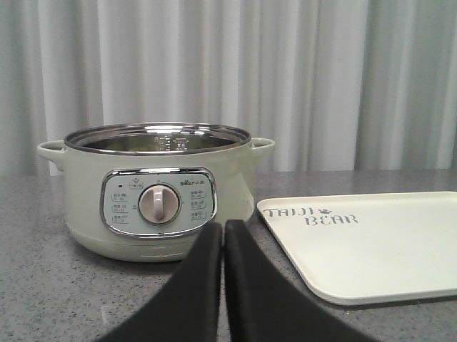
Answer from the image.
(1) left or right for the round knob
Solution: Left, I think.
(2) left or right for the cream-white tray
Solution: Right, I think.
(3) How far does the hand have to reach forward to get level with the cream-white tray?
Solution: Around 10.3 inches to go.
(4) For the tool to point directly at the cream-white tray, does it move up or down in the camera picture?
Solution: It has to go down to point at the cream-white tray.
